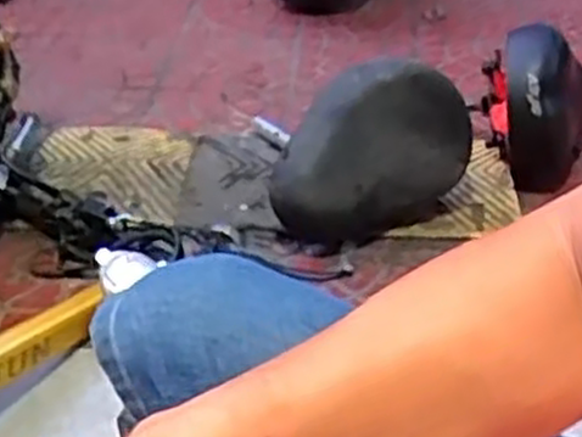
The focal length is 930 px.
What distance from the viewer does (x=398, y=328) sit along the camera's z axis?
42.0 cm

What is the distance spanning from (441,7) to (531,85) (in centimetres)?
78.6

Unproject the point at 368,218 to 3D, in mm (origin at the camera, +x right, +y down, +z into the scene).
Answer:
(106, 0, 1267)

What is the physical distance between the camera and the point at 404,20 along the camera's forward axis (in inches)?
79.66

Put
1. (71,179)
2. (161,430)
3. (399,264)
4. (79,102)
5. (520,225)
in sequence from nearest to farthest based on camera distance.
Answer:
(161,430) < (520,225) < (399,264) < (71,179) < (79,102)

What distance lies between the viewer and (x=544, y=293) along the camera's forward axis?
0.420 metres

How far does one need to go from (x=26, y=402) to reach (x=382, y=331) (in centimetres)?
74.1

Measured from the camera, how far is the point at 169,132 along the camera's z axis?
5.148ft

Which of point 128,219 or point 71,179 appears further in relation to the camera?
point 71,179

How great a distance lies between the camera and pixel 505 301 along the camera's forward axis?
419 millimetres

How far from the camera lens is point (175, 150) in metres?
1.484

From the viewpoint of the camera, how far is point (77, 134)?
1.549 m

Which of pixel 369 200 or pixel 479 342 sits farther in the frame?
pixel 369 200

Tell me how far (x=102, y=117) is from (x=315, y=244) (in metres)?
0.569

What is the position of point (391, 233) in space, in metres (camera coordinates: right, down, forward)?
(0.142, 0.021, 1.307)

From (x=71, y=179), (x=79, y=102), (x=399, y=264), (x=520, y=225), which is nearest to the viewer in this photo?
(x=520, y=225)

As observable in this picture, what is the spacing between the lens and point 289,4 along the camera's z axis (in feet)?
6.737

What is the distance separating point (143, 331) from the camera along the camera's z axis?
56.2cm

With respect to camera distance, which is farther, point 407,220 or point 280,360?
point 407,220

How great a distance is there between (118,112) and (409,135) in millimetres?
661

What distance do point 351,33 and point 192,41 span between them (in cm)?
33.2

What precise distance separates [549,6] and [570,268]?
1.850 metres

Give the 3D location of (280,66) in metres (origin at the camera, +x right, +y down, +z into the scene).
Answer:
(-0.019, -0.298, 1.838)
